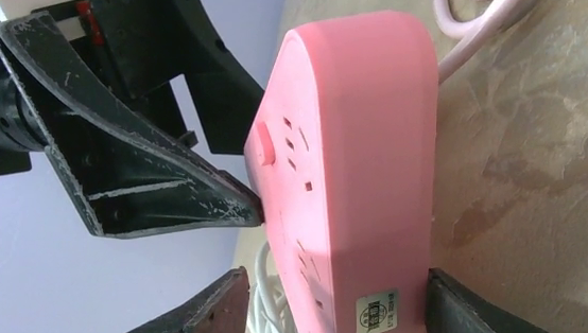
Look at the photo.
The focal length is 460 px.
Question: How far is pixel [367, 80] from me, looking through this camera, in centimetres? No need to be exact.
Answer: 9

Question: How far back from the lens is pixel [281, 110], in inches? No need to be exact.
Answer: 5

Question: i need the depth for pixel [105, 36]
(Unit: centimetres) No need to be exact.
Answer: 22

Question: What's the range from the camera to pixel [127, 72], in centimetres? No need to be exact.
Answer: 23

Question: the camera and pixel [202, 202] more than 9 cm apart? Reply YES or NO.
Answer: YES

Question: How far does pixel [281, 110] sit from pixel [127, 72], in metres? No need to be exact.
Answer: 0.13

